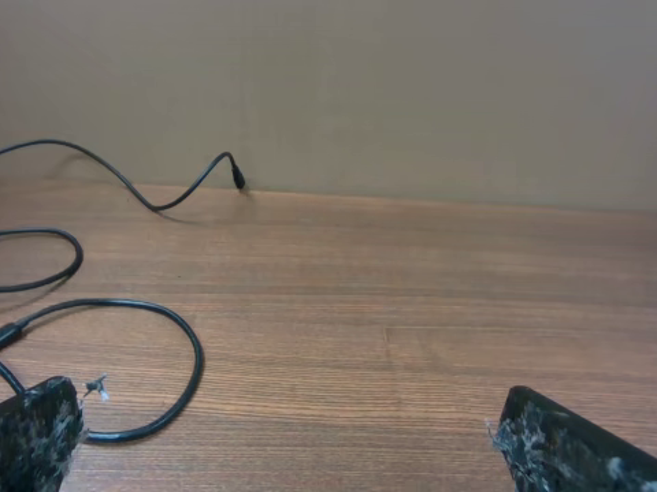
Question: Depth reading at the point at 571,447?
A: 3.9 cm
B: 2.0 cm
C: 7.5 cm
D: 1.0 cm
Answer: C

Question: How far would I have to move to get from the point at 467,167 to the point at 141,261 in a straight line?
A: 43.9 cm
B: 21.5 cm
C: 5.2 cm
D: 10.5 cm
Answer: A

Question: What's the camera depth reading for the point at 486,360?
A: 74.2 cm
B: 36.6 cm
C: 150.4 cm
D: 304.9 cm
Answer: B

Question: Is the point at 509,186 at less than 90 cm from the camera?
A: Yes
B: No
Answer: A

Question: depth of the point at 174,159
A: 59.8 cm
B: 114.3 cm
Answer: A

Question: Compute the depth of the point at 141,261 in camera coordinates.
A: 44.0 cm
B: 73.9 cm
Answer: A

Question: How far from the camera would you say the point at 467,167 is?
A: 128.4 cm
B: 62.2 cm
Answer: B

